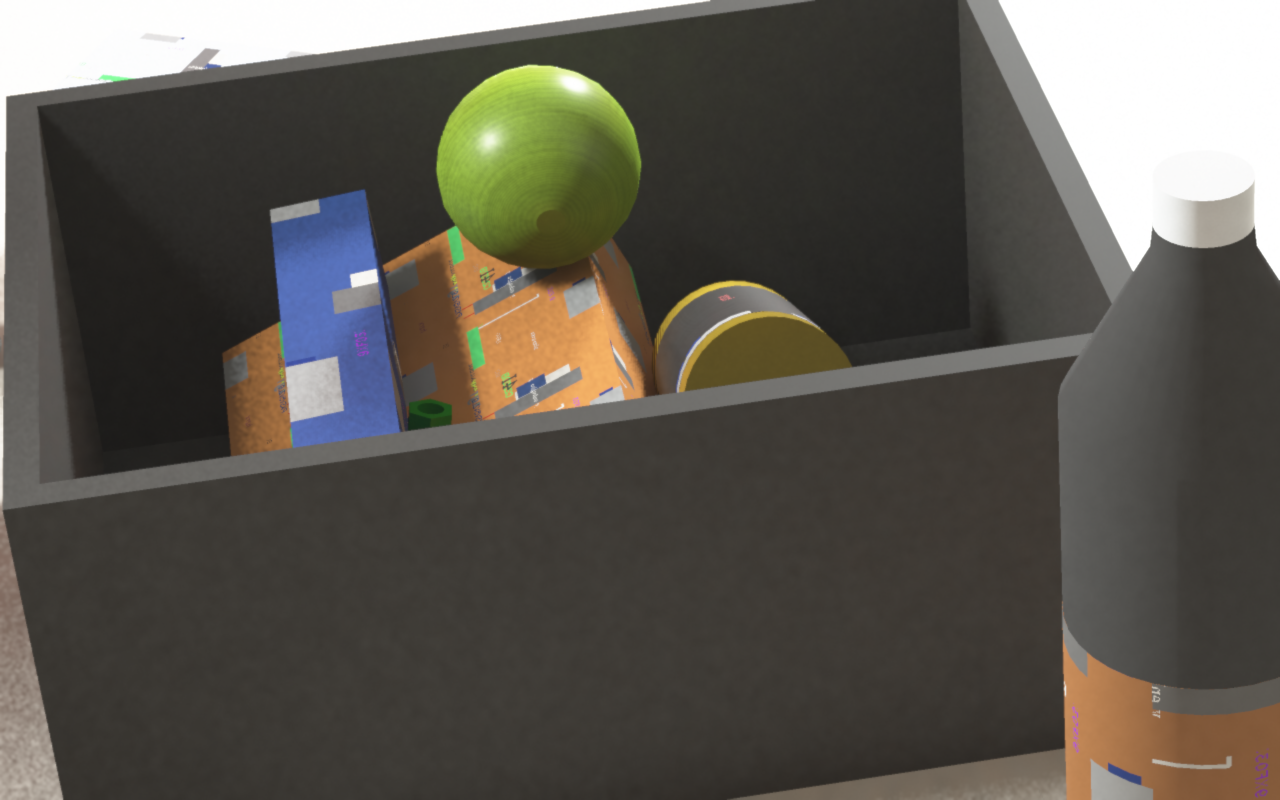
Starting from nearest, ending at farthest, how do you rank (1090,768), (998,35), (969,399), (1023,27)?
(1090,768) < (969,399) < (998,35) < (1023,27)

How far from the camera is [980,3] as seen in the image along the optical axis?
4.935 ft

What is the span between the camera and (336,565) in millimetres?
1284

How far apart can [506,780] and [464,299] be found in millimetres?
224

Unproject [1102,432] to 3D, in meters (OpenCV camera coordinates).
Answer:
(0.138, 0.010, 1.117)

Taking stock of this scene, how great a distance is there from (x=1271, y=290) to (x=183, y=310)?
1.918 ft

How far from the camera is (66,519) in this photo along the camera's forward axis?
1.259 meters

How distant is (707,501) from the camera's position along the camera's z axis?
1.292 metres

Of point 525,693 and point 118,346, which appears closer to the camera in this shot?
point 525,693

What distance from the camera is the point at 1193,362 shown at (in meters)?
1.100

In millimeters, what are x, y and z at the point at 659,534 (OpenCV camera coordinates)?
(7, 47, 1296)

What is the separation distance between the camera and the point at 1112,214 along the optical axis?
1.689m

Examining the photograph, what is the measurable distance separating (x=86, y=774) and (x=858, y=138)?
0.443 m

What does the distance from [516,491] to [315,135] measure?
11.50 inches

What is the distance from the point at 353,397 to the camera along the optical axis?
1.359 metres

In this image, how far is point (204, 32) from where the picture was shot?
1914 millimetres

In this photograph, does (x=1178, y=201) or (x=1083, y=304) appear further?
(x=1083, y=304)
